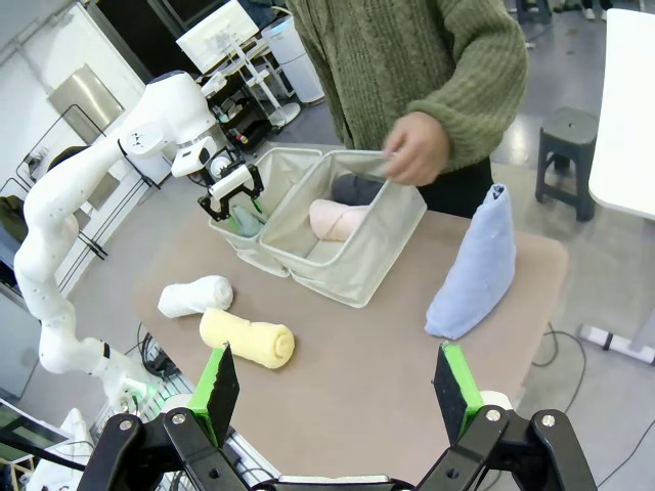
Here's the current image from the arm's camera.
For pixel <487, 249> and pixel <126, 285>, which is farther from the camera? Reply in plain English.
Depth comparison of pixel <487, 249> and pixel <126, 285>: the farther is pixel <126, 285>.
Estimate, in the real 3D scene, the distance from pixel <126, 285> to pixel <487, 249>. [feet] Reply in plain English.
The straight-line distance between pixel <126, 285> and pixel <487, 249> is 11.0 ft.
In this picture, how far from the camera is pixel <33, 97>, in feet? Reply in plain English.
Pixel <33, 97> appears at a camera distance of 9.6 ft.
ok so pixel <218, 83> and pixel <562, 95>, which one is further away from the camera in this shot
Reply in plain English.
In this photo, of pixel <218, 83> and pixel <562, 95>, the more distant one is pixel <218, 83>.
